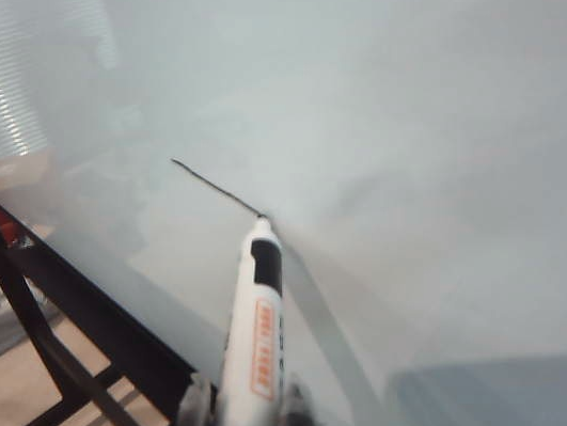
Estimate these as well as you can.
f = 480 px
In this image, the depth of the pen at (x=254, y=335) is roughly 4.5 inches.
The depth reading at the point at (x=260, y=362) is 4.2 inches.
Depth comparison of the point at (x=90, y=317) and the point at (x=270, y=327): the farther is the point at (x=90, y=317).
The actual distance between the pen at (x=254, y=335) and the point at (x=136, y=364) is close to 12.9 inches.
